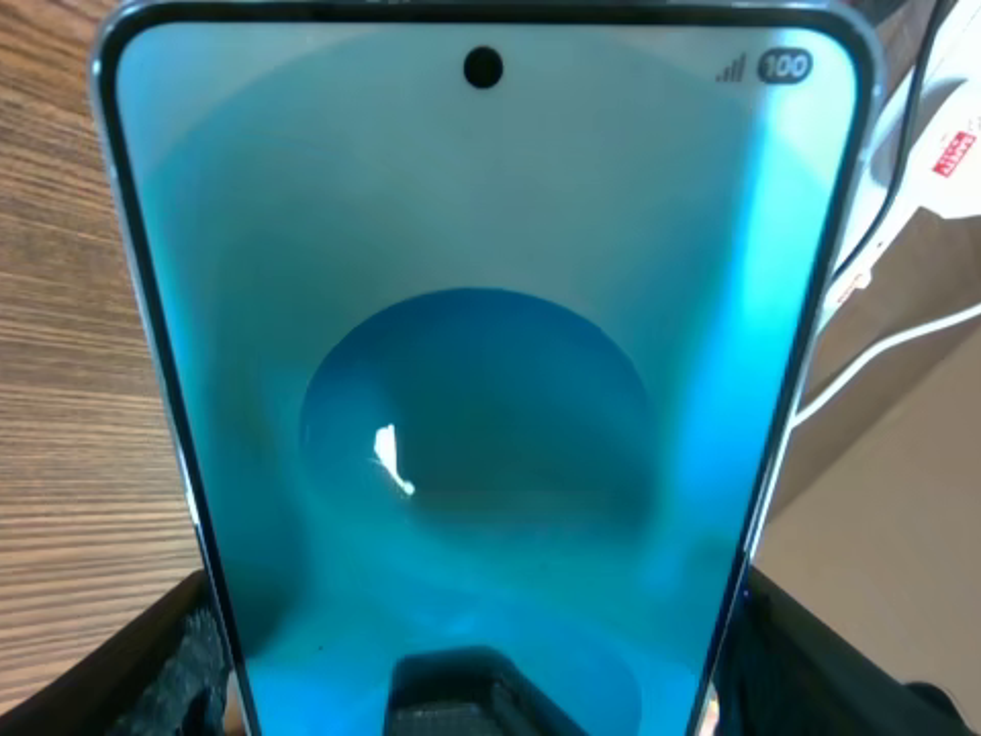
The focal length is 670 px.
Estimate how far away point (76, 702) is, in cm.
6.3
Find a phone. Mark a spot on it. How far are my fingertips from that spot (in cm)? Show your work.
Where the fingertips would meet: at (465, 604), depth ≈ 9.5 cm
Phone: at (481, 207), depth ≈ 6.6 cm
Ahead = object depth − fingertip depth = 6.6 − 9.5 = -2.9 cm
Right of the fingertips ≈ 0.2 cm
Down from the fingertips ≈ -5.0 cm
Distance = √(ahead² + right² + down²) = √((-2.9)² + 0.2² + (-5.0)²) = 5.8 cm
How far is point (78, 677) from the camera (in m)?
0.065
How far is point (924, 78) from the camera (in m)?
0.270
